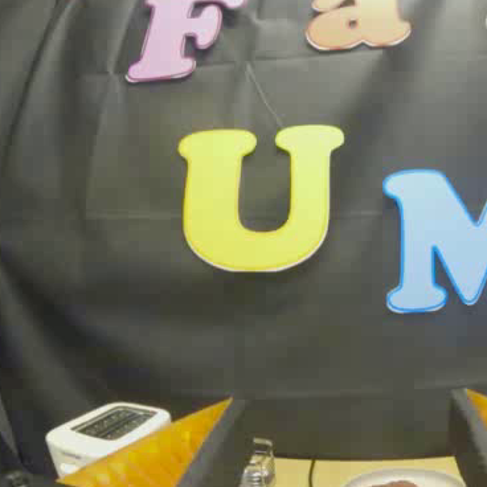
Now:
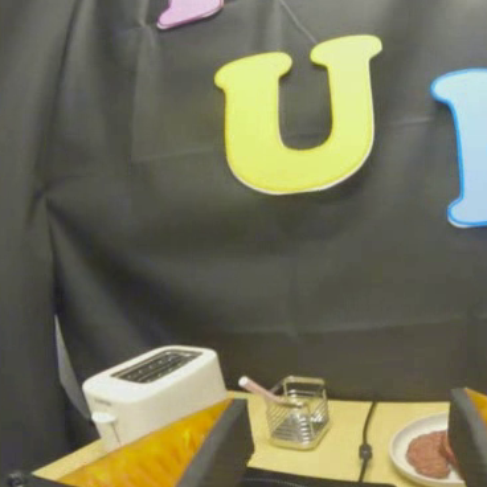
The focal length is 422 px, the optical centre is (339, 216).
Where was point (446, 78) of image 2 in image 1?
[398, 176]
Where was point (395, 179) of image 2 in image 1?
[341, 265]
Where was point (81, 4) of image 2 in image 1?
[50, 35]
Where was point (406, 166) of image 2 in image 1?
[353, 254]
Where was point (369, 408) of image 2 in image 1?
[310, 465]
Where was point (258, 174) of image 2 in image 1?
[214, 249]
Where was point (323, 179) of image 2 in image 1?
[276, 262]
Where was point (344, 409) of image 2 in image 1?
[287, 466]
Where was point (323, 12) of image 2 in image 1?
[291, 93]
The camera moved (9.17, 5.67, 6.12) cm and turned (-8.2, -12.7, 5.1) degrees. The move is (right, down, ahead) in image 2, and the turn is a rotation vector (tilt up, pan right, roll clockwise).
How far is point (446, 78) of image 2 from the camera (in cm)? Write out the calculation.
Same point in image 1: (398, 176)
Lens distortion: too large to triangulate
Depth ≈ 72.4 cm
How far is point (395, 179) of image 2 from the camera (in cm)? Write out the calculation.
Same point in image 1: (341, 265)
Lens distortion: too large to triangulate
Depth ≈ 74.6 cm
